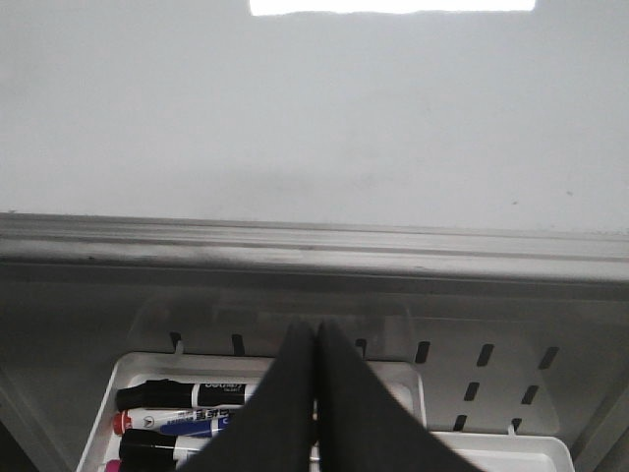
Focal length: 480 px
Which has the larger distance to the camera, the rail at (314, 247) or the perforated grey panel at (491, 369)? Tell me briefly. Answer: The perforated grey panel, by depth.
Could you work out the distance between the point at (86, 449) and the marker tray at (129, 369)? Tell me briefly. Answer: The distance is about 5.5 centimetres.
farther from camera: the point at (356, 292) than the point at (193, 423)? (Y/N) Answer: N
